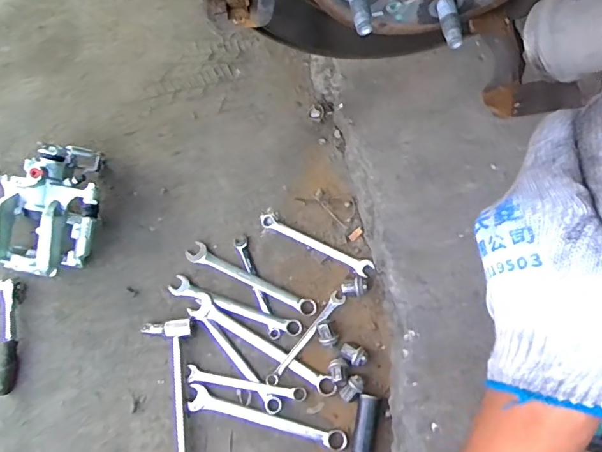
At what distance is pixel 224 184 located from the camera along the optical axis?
72.6 centimetres

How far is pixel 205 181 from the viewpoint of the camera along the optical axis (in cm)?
72.6

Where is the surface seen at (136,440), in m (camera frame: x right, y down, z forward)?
(-0.225, 0.295, 0.649)

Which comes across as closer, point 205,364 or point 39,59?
point 205,364

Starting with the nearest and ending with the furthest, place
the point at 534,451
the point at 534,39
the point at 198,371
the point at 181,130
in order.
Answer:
the point at 534,451 < the point at 534,39 < the point at 198,371 < the point at 181,130

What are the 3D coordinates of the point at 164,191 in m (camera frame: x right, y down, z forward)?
(-0.206, -0.053, 0.716)

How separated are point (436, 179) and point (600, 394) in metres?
0.471

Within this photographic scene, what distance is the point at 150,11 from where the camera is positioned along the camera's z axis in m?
0.802

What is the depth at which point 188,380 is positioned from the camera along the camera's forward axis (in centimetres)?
64.8

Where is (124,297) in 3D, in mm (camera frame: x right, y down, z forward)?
(-252, 102, 677)

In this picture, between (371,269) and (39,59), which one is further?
(39,59)

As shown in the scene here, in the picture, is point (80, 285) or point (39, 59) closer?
point (80, 285)

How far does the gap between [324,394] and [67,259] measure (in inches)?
15.59

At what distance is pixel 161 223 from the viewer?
704mm

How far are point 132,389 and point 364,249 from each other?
37.6cm

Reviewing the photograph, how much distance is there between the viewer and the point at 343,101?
71.2cm

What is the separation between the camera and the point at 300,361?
2.131 feet

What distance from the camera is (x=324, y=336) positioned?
641mm

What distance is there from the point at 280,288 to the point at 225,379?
146mm

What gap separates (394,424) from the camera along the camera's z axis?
60.3 cm

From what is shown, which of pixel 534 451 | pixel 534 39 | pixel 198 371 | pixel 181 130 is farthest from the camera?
pixel 181 130

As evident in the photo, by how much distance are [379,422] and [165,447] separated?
0.977 ft
